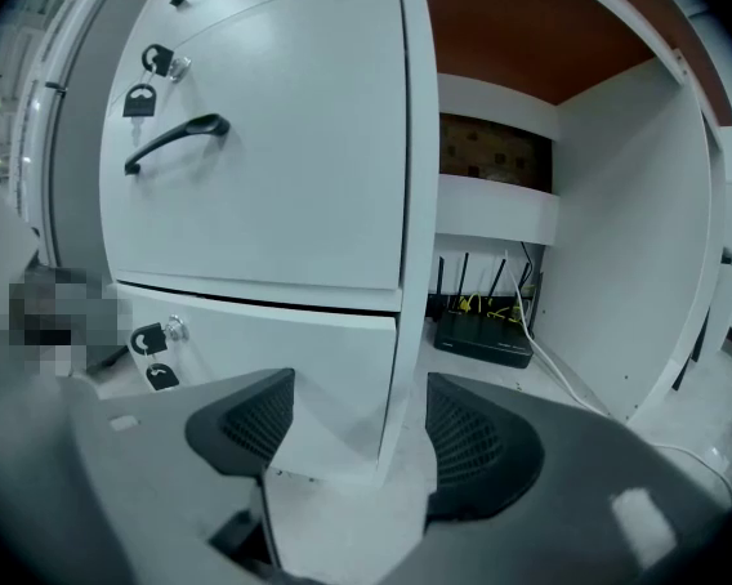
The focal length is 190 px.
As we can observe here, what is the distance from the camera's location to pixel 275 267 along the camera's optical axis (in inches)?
3.77

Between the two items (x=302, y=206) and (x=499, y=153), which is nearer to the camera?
(x=302, y=206)

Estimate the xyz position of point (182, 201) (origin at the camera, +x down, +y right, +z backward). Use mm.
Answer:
(-55, -114, -85)

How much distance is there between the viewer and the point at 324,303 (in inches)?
4.00

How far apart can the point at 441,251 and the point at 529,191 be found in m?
0.302

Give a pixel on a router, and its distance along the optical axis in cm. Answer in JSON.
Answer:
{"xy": [482, 331], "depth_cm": 47.6}

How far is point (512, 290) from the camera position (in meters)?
0.573

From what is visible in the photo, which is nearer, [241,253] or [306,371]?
[241,253]

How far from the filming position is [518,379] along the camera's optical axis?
36.3 centimetres

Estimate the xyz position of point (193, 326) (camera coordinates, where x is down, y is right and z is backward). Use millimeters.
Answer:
(28, -128, -116)

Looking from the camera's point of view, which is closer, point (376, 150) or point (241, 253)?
point (376, 150)

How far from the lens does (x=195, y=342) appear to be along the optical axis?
0.124 meters

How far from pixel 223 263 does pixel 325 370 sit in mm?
90

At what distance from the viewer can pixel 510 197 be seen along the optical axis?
0.408 m

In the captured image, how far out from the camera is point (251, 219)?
8.7cm

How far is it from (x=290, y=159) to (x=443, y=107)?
53.0 cm

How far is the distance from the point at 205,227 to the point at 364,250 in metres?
0.095

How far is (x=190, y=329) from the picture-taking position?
11.8 cm
